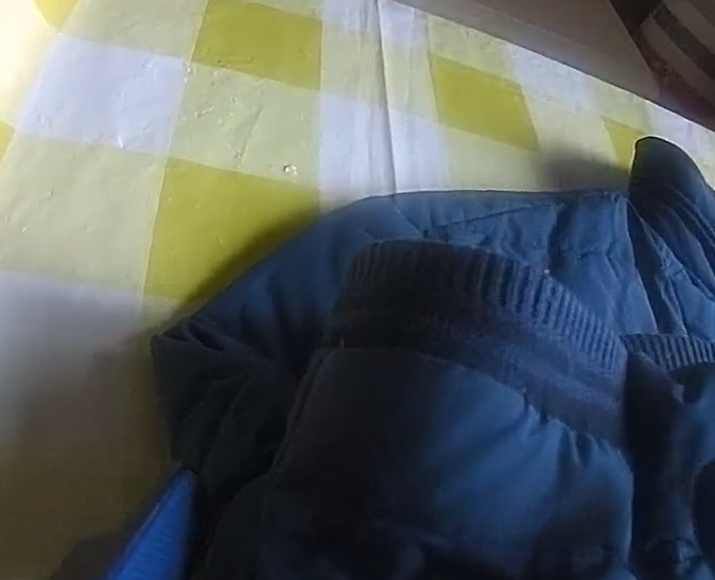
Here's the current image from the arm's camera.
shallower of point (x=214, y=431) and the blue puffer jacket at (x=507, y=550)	the blue puffer jacket at (x=507, y=550)
